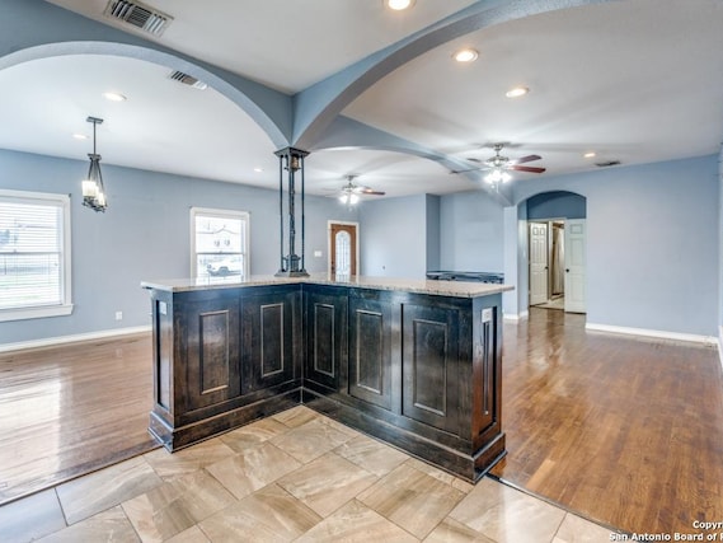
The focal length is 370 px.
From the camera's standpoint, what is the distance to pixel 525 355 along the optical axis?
4728 millimetres

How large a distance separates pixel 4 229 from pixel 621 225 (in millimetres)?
8951

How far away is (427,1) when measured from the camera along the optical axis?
6.80 feet

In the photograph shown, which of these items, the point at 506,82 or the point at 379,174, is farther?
the point at 379,174

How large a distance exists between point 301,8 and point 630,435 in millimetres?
3547

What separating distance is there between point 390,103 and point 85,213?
4.87m

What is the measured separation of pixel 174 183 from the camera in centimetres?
648

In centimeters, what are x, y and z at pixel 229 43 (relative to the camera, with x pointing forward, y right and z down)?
(253, -89, -154)

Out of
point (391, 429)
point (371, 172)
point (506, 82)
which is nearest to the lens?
point (391, 429)

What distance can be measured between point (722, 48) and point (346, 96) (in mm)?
2648

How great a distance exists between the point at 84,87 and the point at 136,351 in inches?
129

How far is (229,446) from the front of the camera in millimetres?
2550

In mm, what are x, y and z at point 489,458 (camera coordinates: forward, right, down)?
(2274, 786, 1142)

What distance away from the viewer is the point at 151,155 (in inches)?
209

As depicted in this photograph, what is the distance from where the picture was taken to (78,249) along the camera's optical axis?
5.54 metres

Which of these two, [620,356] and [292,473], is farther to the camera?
[620,356]

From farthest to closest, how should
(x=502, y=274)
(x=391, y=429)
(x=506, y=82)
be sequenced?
(x=502, y=274) > (x=506, y=82) > (x=391, y=429)

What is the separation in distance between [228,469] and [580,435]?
2.40 m

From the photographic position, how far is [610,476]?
2156 mm

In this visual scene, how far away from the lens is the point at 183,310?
8.37 feet

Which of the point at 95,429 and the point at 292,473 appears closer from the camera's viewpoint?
the point at 292,473

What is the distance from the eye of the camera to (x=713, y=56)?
2.66m

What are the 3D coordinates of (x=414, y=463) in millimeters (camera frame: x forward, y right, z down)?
(2338, 336, 1203)
